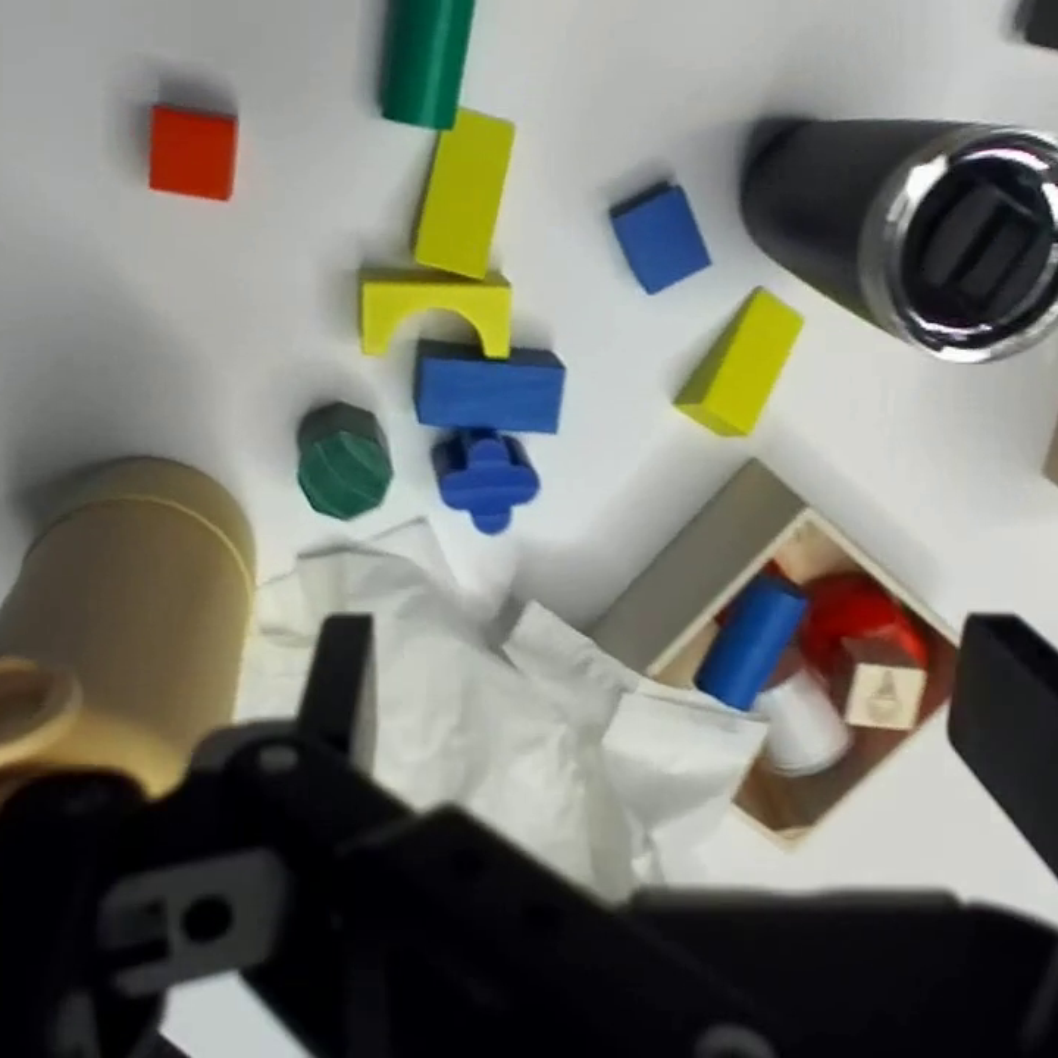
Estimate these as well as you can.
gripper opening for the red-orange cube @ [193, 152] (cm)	3.2
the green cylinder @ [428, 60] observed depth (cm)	40.7
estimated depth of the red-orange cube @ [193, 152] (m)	0.408
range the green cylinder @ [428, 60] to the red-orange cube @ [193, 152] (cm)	9.5
